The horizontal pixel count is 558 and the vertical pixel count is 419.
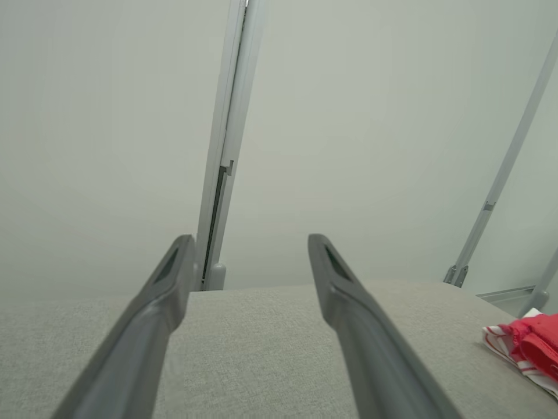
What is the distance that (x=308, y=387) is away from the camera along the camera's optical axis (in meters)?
0.254

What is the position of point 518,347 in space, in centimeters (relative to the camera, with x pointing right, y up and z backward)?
(29.9, -17.2, -35.3)

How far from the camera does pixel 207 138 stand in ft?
1.945

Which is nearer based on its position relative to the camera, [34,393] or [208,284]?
[34,393]

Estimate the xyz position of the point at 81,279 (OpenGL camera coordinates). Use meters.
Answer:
(-0.422, -0.149, -0.563)

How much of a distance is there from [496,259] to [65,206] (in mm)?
1527

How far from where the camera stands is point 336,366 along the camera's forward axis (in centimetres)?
29.1

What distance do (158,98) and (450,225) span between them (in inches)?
40.85

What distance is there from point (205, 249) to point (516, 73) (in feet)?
3.621

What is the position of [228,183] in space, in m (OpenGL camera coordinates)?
(-0.116, 0.058, -0.646)

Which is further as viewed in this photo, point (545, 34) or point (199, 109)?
point (545, 34)

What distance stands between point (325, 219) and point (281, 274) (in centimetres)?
20.2

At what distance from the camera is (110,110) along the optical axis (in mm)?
497

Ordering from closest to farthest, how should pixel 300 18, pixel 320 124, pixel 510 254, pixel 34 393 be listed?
pixel 34 393 → pixel 300 18 → pixel 320 124 → pixel 510 254

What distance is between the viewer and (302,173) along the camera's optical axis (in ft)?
2.368

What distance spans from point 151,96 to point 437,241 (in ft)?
3.393

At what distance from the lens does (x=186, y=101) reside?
21.72 inches

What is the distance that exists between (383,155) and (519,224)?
82.5cm

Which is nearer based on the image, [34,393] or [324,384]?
[34,393]

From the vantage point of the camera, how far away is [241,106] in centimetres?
60.4

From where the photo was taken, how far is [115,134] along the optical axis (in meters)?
0.513

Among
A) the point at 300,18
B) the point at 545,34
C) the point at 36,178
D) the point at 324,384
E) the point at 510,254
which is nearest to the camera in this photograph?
the point at 324,384

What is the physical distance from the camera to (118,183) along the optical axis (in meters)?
0.541
